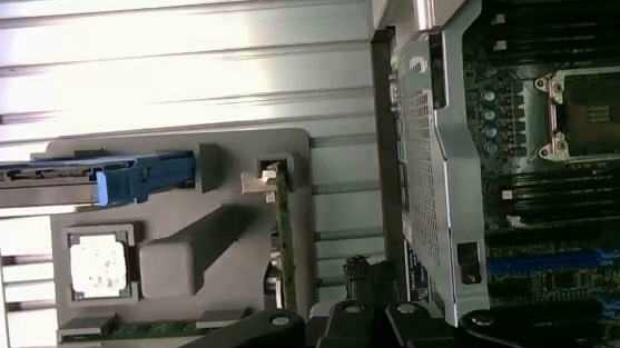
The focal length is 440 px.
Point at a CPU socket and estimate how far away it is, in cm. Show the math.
Pixel: (598, 107)
Edge pixels: (593, 68), (598, 159)
Apparent size = sqrt((598 - 593)^2 + (159 - 68)^2) = 91 px
Real size ≈ 7.4 cm
Depth = focal length * real size / apparent size = 440 * 7.4 / 91 = 35.8 cm
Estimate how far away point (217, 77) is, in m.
0.366
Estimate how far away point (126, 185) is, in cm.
21.6
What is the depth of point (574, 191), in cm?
35.2
